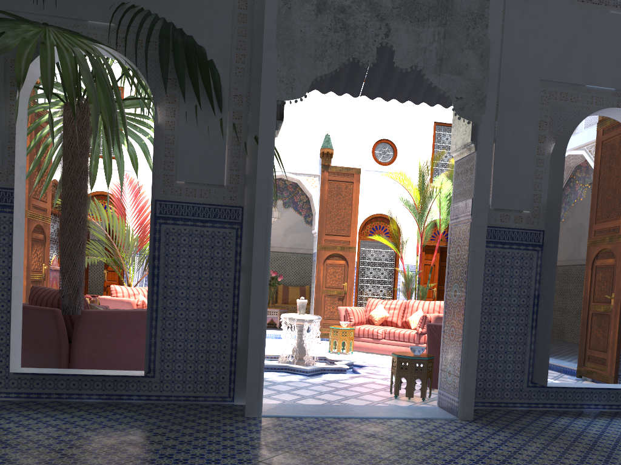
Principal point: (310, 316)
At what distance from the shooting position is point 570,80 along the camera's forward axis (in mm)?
3193

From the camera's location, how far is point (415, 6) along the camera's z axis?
8.95ft

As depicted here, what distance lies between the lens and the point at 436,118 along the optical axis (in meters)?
7.85

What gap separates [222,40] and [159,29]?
33cm

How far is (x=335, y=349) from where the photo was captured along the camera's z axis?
257 inches

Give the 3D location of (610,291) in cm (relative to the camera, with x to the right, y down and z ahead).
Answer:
(275, -23, 486)

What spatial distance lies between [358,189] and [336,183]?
332mm

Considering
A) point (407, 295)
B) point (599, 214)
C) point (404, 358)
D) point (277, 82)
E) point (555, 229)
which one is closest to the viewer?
point (277, 82)

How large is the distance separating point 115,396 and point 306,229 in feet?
24.4

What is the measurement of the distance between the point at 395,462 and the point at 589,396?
1.88m

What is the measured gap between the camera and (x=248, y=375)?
2709 mm

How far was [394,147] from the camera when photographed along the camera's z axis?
7.78 metres

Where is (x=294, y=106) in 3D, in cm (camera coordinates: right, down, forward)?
(-23, -297, 750)

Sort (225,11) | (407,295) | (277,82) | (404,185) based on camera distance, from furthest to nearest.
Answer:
(404,185)
(407,295)
(225,11)
(277,82)

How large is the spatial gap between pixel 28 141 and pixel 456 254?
15.0ft

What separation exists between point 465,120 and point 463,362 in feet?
4.37

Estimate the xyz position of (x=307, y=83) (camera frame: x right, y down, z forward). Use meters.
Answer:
(-0.01, -1.17, 2.67)

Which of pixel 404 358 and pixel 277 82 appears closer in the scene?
pixel 277 82

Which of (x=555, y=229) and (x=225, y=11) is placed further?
(x=555, y=229)

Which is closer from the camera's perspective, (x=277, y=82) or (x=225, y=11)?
(x=277, y=82)

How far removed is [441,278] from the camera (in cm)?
815

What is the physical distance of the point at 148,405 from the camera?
2.84 meters

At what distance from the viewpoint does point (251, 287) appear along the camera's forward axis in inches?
106
